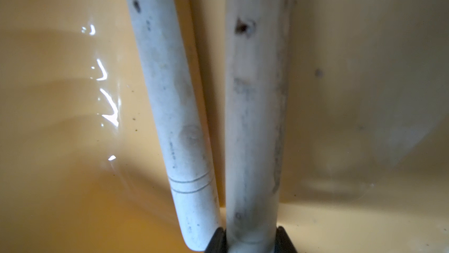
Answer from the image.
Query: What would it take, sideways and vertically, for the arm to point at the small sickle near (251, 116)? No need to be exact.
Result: Right by 0.00 m / up by 0.07 m
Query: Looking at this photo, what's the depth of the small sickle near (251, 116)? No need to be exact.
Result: ~0.06 m
